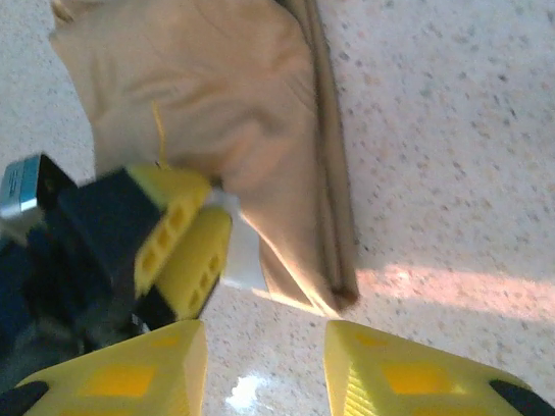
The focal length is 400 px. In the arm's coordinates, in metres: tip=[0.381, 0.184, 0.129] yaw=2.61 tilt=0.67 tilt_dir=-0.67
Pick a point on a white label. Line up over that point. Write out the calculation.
White label: at (242, 248)
Spot straight below the gripper: (423, 191)
Gap right in the picture: about -0.091 m
Gap up in the picture: about -0.050 m
Picture right, in the arm's axes = (cos(yaw), sin(yaw)) = (cos(2.61), sin(2.61)) = (-0.862, 0.507)
Picture up, in the arm's axes = (-sin(yaw), cos(yaw)) = (-0.507, -0.862)
Move = gap right * picture right + gap up * picture up = -0.091 * (-0.862, 0.507) + (-0.050) * (-0.507, -0.862) = (0.104, -0.003) m
New position = tip + move = (0.381, 0.184) + (0.104, -0.003) = (0.485, 0.181) m
Distance to move = sqrt(0.104^2 + (-0.003)^2) = 0.104 m
Lined up before the move (within 0.02 m)? 0.104 >= 0.02, so no
